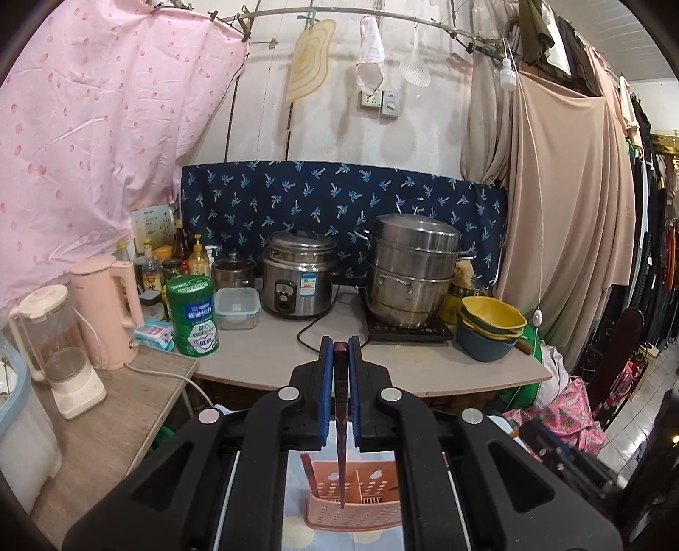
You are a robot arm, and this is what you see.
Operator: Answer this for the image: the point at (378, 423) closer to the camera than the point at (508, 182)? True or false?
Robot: True.
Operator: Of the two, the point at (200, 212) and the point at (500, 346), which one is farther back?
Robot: The point at (200, 212).
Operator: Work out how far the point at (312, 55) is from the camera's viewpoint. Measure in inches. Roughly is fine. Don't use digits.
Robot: Twenty-seven inches.
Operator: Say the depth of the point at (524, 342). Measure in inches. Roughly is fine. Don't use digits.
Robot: Thirty inches.
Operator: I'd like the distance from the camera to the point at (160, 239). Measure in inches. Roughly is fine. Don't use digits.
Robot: Thirty-four inches.
